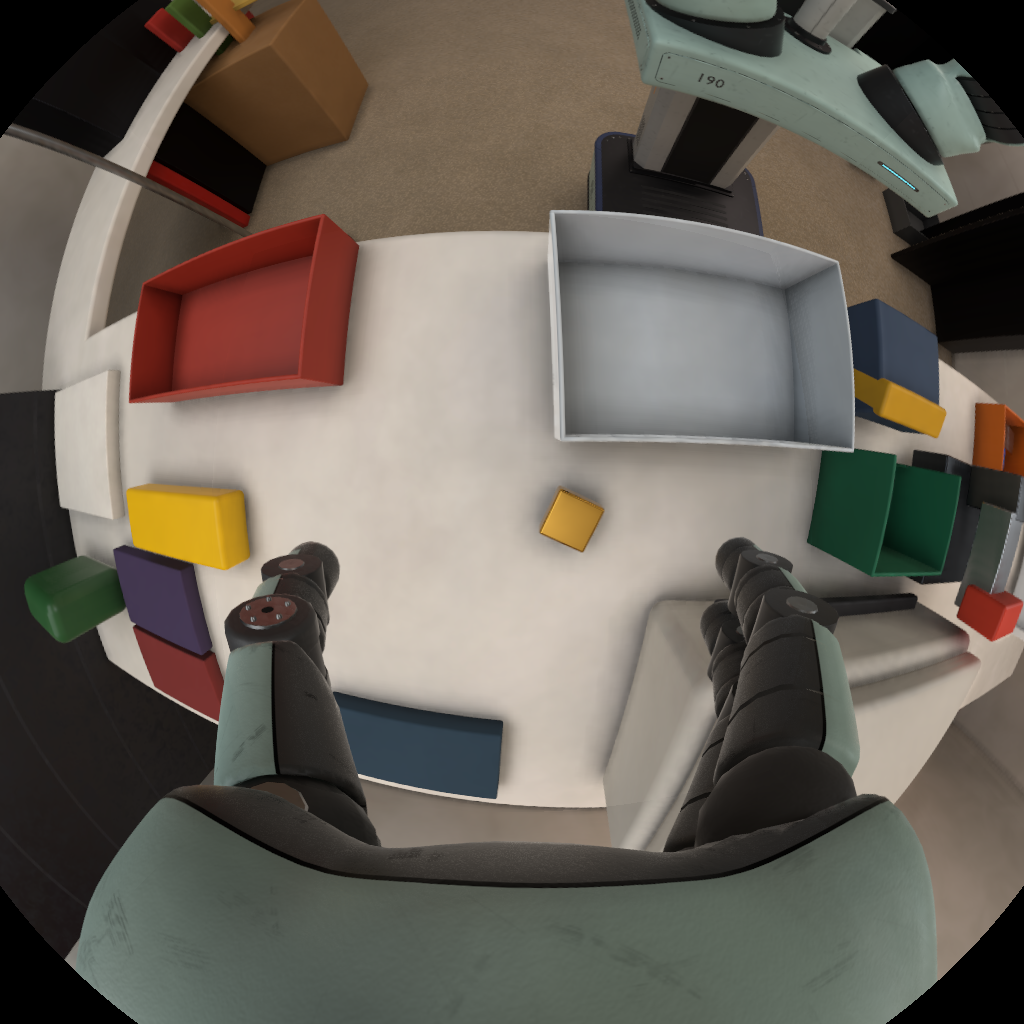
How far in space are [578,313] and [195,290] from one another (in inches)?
22.27

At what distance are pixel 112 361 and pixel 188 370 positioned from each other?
30.3cm

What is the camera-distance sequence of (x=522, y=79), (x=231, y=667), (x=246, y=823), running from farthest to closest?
1. (x=522, y=79)
2. (x=231, y=667)
3. (x=246, y=823)

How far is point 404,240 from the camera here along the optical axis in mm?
352

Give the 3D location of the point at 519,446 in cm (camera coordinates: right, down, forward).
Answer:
(0.8, -6.9, 39.8)

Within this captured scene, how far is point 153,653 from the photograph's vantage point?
492 millimetres

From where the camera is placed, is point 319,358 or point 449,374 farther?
point 449,374

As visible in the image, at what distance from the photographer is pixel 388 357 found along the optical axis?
385 mm

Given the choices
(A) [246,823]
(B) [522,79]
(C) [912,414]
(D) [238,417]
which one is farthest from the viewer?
(B) [522,79]

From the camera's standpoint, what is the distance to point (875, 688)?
226 millimetres

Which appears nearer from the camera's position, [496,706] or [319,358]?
[319,358]

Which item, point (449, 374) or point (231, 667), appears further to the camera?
point (449, 374)

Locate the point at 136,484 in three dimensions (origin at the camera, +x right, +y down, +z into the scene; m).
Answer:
(-0.676, -0.049, 0.449)

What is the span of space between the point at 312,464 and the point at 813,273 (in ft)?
2.04

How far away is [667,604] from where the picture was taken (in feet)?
1.31

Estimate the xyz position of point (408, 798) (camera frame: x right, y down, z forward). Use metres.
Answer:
(-0.477, 1.320, 1.371)

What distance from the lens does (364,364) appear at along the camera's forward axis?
1.274ft

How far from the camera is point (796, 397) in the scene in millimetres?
351

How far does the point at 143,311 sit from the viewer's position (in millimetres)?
305

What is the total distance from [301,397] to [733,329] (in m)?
0.51

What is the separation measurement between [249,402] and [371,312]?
0.20m

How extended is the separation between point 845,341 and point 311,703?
462mm

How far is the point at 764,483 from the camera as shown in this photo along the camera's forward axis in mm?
386
